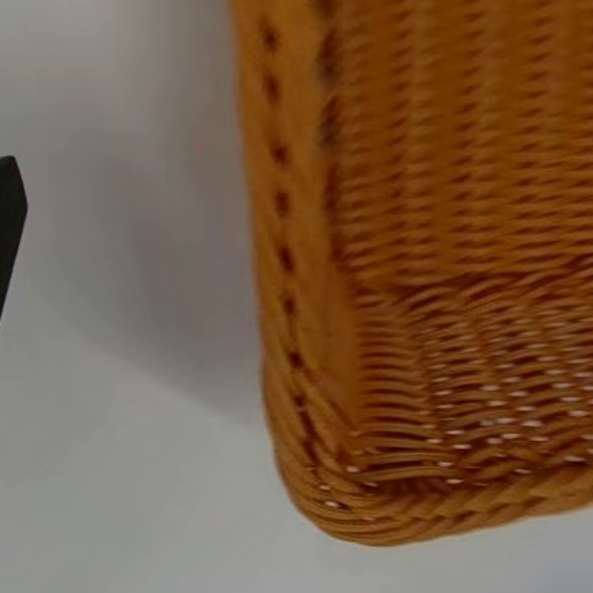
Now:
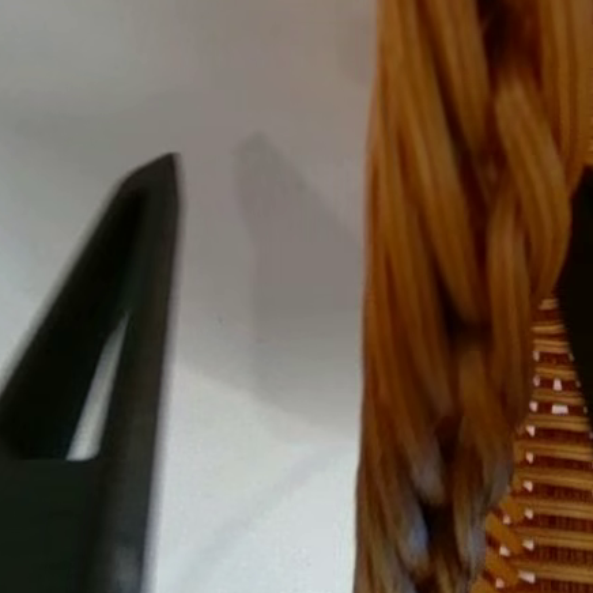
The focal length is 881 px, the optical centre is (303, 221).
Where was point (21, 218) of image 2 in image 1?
[51, 288]
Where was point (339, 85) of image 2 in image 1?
[224, 192]
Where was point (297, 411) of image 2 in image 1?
[226, 428]
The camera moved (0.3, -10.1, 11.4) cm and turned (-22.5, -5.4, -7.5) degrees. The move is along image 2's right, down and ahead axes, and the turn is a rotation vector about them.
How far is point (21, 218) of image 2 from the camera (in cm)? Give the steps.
Same point in image 1: (51, 288)
Lens distortion: small
Corrected for the turn = (51, 288) rotated by (22.5, 5.4, 7.5) degrees = (145, -95)
Shift in y = -95 - 218 = -313 px
Pixels from centre = -95 - 221 = -316 px
Depth = (focal length * move down - pixels from centre * move ahead) / shift = (881 * (-10.1) - (-316) * 11.4) / (-313) = (-8898.1 - (-3602.4)) / (-313) = -5295.7 / (-313) = 16.9 cm
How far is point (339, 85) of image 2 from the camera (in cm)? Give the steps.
Same point in image 1: (224, 192)
Lens distortion: small
Corrected for the turn = (224, 192) rotated by (22.5, 5.4, 7.5) degrees = (334, -183)
Shift in y = -183 - 85 = -268 px
Pixels from centre = -183 - 221 = -404 px
Depth = (focal length * move down - pixels from centre * move ahead) / shift = (881 * (-10.1) - (-404) * 11.4) / (-268) = (-8898.1 - (-4605.6)) / (-268) = -4292.5 / (-268) = 16.0 cm
